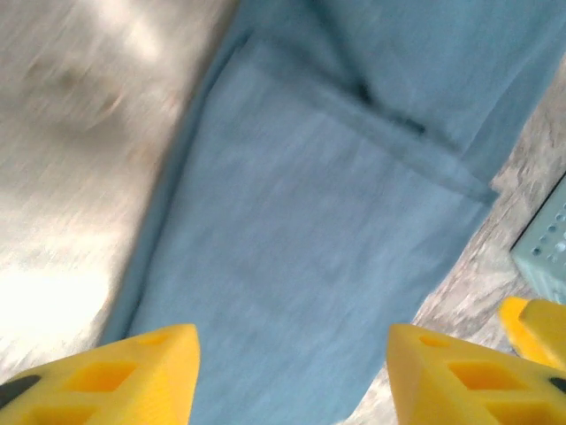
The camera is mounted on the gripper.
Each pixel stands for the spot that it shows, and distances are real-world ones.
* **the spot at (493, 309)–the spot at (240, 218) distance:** 44.8 centimetres
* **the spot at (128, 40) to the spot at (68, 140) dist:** 3.3 centimetres
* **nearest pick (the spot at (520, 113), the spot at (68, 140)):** the spot at (68, 140)
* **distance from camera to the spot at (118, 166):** 11.1 centimetres
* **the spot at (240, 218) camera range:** 14.8 centimetres
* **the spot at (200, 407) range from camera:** 18.1 centimetres
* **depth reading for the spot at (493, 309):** 46.0 centimetres
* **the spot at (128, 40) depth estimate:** 9.7 centimetres
